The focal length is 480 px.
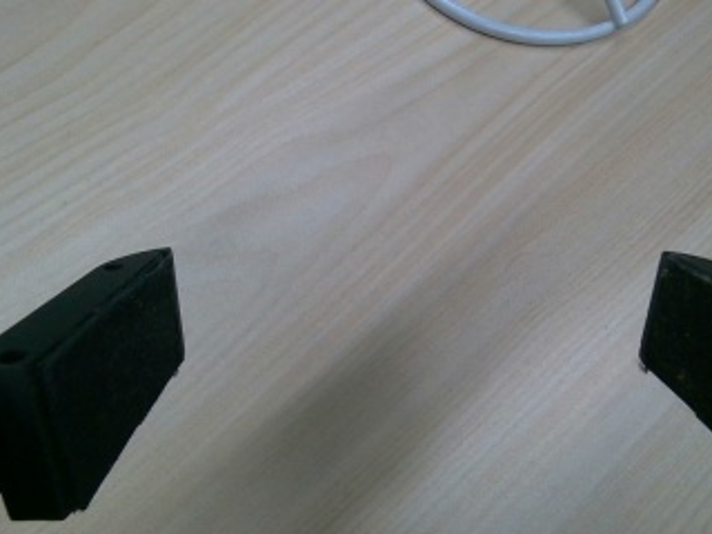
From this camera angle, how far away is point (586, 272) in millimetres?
172

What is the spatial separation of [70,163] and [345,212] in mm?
98

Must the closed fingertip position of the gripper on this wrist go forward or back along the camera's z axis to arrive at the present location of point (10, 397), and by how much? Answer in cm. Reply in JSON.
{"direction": "back", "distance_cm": 5.1}

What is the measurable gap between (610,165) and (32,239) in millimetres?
211

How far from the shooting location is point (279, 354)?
0.523ft

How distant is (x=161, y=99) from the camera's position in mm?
182

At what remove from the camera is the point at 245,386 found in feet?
0.51

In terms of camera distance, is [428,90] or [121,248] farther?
[428,90]

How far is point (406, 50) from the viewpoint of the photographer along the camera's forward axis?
19.4cm

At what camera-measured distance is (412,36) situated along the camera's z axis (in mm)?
195

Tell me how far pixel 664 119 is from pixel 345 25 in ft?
0.45

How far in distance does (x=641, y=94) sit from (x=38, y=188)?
233 mm

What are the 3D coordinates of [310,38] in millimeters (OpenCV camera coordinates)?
(-18, -91, 193)

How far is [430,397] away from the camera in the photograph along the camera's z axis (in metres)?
0.16

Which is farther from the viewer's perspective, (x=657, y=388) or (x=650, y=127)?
(x=650, y=127)

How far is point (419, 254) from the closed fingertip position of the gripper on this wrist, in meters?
0.06

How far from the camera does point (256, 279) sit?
16.6 centimetres

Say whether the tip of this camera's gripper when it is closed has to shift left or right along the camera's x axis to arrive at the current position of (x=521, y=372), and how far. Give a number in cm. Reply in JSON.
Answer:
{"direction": "right", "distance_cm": 4.1}

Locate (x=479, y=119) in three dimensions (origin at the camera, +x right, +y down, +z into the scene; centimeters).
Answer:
(4.8, -5.8, 18.7)

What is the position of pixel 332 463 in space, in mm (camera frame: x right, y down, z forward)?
(-7, 62, 151)

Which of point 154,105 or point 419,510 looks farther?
point 154,105

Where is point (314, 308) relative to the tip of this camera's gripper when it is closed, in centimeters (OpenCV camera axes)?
(-2.9, 1.2, 5.3)

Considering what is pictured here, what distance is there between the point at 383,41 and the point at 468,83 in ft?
0.12

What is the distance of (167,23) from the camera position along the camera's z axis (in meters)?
0.19

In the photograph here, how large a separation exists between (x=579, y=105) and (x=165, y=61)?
0.536 feet
